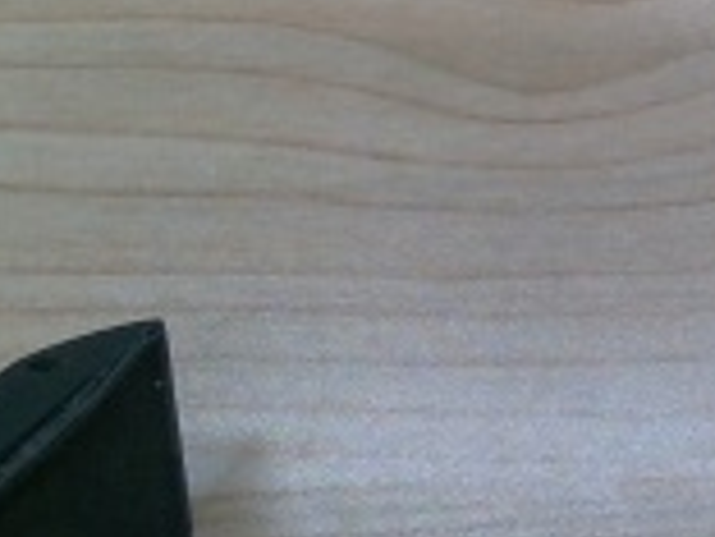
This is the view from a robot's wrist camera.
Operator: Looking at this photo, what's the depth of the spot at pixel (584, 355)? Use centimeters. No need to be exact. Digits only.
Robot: 10
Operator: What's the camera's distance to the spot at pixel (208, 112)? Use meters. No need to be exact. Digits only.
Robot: 0.13
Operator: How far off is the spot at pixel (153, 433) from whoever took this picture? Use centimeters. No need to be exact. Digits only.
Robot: 8
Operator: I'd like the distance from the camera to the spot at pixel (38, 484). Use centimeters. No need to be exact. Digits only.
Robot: 7
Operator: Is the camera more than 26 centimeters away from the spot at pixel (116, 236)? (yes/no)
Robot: no
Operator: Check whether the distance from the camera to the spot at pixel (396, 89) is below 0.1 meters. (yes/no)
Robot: no
